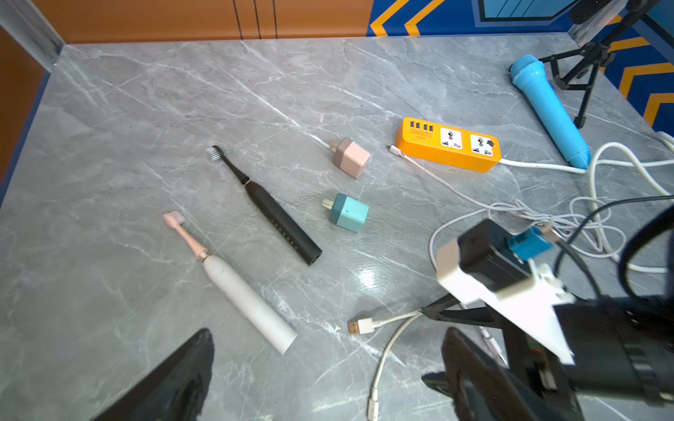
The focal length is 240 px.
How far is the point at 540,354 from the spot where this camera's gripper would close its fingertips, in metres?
0.161

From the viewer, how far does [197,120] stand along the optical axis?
0.380 metres

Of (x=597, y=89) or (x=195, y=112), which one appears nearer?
(x=195, y=112)

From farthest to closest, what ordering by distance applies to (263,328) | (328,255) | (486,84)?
(486,84) → (328,255) → (263,328)

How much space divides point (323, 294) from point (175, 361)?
233 millimetres

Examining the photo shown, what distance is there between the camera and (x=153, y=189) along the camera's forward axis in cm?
32.7

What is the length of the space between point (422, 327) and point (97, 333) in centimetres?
36.8

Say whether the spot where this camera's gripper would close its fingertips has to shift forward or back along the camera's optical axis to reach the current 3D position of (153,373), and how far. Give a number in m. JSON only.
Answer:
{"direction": "back", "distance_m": 0.027}

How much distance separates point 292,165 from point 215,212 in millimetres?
126

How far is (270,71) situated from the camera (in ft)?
1.444

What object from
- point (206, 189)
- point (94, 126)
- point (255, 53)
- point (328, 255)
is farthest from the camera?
point (255, 53)

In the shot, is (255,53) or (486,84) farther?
(486,84)

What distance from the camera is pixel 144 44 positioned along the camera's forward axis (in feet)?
1.434

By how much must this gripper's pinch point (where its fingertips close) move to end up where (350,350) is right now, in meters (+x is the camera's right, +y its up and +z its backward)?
(0.023, -0.105, -0.177)

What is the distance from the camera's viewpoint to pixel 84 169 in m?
0.329

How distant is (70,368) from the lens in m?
0.242

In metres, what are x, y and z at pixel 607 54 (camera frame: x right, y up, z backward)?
(0.491, 0.251, -0.416)

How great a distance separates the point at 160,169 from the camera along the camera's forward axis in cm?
34.0

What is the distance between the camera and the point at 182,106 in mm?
388

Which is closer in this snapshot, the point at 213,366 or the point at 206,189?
the point at 213,366

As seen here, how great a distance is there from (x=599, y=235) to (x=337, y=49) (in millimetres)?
538

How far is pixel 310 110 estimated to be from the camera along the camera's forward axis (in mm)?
411

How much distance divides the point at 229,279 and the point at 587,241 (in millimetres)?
515

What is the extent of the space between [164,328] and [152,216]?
13.4 centimetres

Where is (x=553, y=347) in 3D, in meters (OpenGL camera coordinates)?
(0.148, -0.087, -0.156)

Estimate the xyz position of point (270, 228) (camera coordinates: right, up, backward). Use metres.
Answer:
(-0.081, -0.028, -0.321)

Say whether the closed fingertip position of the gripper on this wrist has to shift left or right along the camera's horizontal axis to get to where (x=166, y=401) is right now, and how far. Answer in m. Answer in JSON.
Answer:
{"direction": "left", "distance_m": 0.045}
